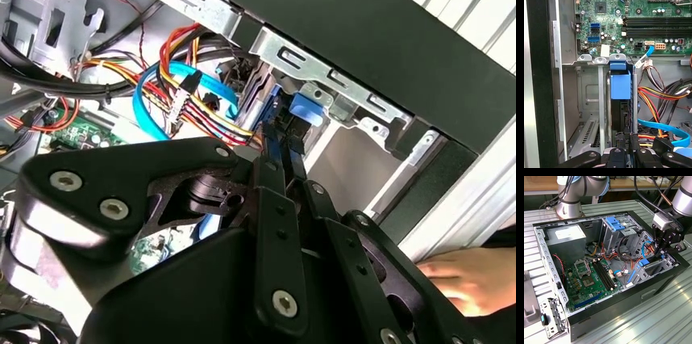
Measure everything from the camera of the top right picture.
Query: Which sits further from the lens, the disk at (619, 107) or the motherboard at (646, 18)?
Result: the motherboard
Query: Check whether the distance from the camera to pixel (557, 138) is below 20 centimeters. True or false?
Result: true
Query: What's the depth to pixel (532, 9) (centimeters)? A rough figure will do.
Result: about 14 centimeters
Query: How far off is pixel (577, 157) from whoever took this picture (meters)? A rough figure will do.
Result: about 0.10 meters
